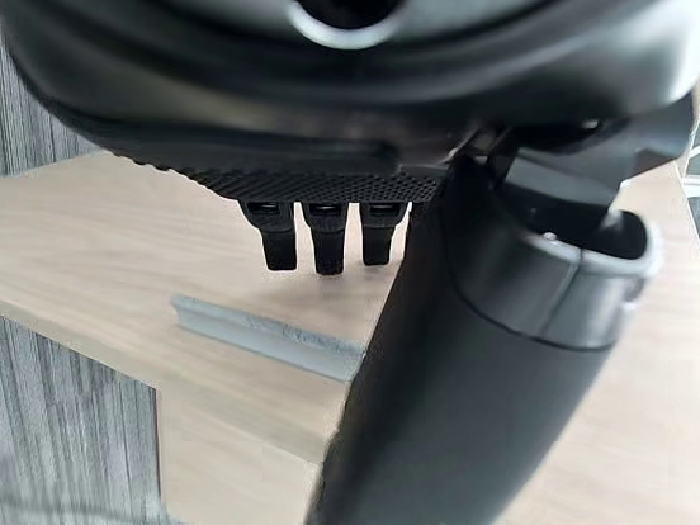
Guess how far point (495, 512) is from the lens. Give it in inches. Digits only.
2.7

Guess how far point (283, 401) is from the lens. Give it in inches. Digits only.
4.3

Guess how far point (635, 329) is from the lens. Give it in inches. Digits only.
5.1

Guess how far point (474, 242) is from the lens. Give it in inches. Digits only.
2.0

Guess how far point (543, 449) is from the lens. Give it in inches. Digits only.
2.5

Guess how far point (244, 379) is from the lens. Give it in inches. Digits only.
4.7

